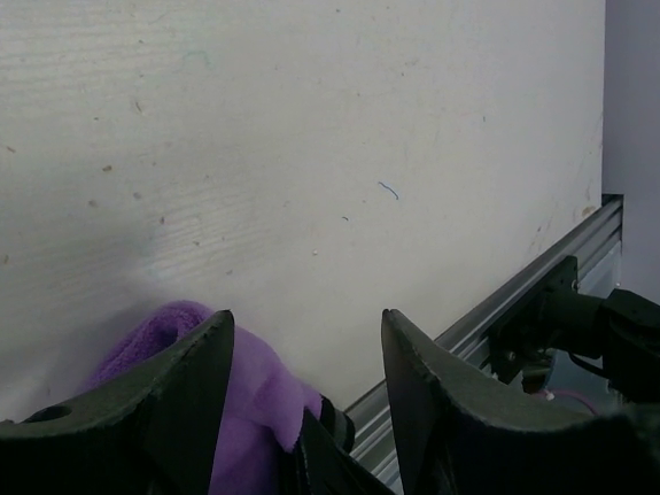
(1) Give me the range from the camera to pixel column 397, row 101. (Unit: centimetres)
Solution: 29.9
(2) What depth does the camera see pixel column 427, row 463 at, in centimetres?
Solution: 8.2
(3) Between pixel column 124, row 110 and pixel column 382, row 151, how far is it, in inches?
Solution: 6.5
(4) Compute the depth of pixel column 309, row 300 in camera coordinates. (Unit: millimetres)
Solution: 270
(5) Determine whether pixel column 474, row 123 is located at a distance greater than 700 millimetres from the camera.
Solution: no
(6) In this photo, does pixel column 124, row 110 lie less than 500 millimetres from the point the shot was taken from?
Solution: yes
